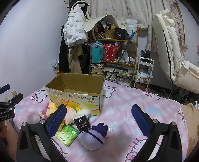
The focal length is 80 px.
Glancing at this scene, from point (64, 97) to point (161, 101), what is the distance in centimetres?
53.0

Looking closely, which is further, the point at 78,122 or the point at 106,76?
the point at 106,76

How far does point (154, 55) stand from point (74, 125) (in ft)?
4.324

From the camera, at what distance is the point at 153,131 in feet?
0.154

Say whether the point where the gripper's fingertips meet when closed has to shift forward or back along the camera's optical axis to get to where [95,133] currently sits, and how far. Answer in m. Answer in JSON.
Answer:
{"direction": "forward", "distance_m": 0.069}

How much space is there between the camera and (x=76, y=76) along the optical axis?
1.246 ft

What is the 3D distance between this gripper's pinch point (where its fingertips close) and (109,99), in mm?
263

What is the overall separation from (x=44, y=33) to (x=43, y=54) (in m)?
0.357

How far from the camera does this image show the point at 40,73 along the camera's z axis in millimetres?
999

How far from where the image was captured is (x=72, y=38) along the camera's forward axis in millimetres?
762

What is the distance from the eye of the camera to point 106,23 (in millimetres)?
854

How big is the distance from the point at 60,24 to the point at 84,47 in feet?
2.237

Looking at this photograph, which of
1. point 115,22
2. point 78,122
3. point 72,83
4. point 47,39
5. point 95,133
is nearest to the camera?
point 95,133

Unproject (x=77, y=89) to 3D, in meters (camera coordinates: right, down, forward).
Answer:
(-0.123, 0.035, 0.423)

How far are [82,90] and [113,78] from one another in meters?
0.840

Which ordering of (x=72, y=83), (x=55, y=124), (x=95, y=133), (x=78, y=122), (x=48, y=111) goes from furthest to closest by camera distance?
(x=72, y=83) → (x=48, y=111) → (x=78, y=122) → (x=95, y=133) → (x=55, y=124)

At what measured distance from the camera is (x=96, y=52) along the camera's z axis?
1.020m

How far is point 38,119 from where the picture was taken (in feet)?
0.787

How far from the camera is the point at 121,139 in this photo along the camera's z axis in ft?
0.669

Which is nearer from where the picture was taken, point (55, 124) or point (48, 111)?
point (55, 124)

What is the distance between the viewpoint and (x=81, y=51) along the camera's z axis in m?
1.153

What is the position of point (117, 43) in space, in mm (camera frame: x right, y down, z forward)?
(248, -535, 926)

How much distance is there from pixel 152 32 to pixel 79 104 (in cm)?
124.2

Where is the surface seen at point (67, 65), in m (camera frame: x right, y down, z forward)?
(-0.504, -0.280, 1.143)

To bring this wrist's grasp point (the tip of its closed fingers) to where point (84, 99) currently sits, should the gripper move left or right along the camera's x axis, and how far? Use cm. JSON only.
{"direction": "left", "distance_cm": 5.1}

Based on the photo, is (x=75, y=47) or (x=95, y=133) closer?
(x=95, y=133)

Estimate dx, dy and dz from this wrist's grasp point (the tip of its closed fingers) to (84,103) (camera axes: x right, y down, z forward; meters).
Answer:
(-0.055, 0.039, 0.140)
